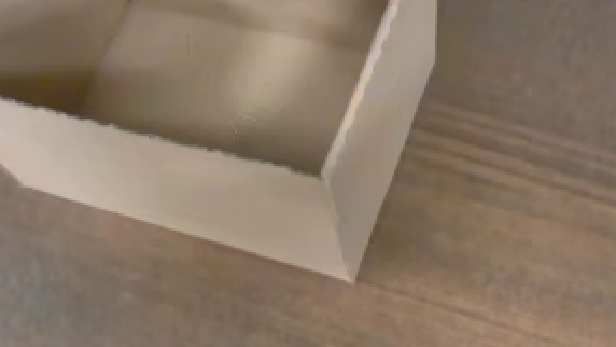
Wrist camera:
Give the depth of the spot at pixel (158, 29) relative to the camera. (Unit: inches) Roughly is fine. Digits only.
17
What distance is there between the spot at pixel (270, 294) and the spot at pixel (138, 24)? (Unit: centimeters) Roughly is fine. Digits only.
19
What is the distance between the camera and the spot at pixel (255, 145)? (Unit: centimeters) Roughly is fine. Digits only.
37
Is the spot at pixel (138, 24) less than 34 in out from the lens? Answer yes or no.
yes
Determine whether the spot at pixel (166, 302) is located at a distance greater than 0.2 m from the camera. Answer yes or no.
yes
